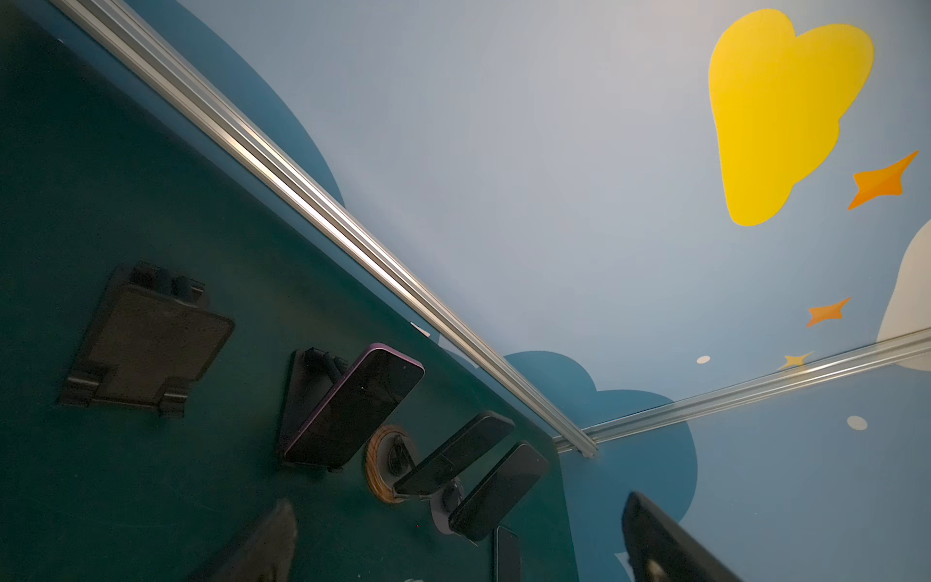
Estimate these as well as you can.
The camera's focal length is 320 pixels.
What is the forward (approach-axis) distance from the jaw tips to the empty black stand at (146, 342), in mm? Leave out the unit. 134
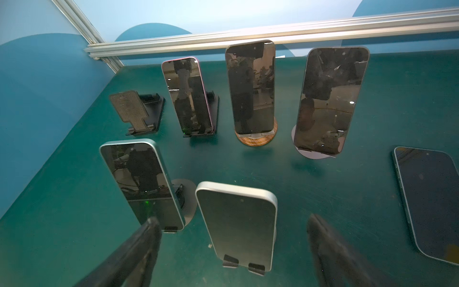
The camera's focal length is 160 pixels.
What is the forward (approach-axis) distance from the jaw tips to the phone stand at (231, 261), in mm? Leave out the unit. 58
